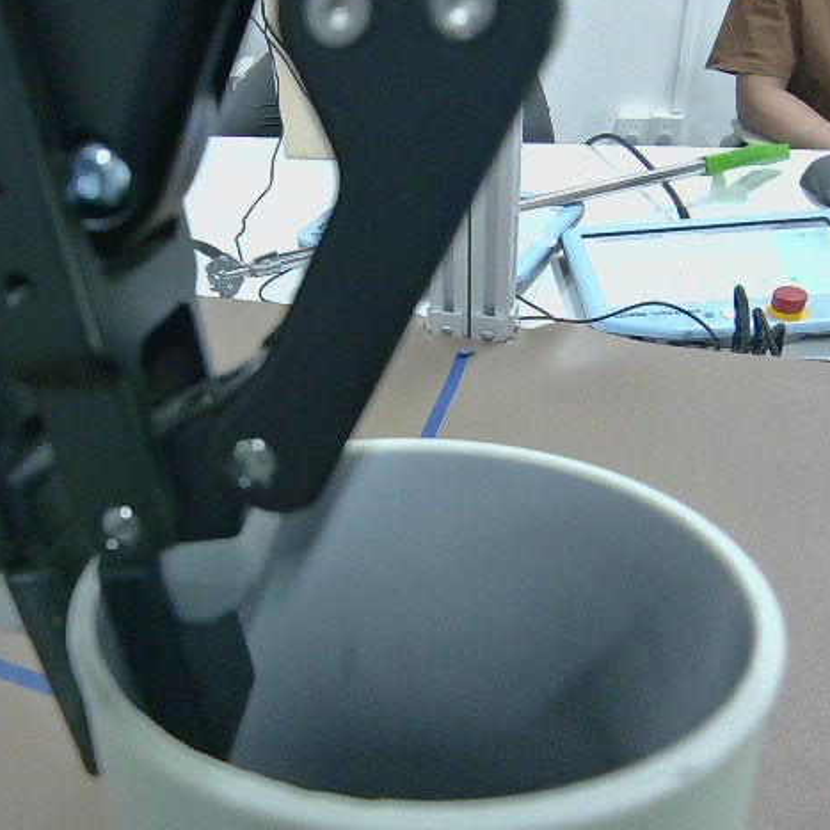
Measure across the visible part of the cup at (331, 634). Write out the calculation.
Physical size ≈ 9.2 cm
Edge pixels: (68, 634), (782, 634)
Apparent size = 782 - 68 = 714 px
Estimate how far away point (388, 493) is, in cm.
15.7
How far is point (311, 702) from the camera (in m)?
0.163
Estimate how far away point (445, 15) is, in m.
0.066
